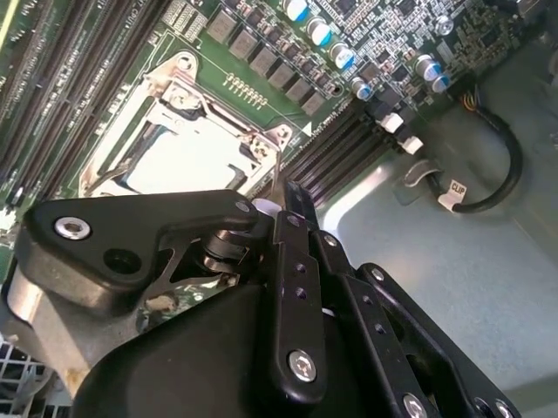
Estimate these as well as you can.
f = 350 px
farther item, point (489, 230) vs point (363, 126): point (363, 126)
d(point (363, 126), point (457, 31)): 6cm
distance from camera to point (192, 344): 6cm
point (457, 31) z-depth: 15cm
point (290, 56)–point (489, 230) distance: 11cm
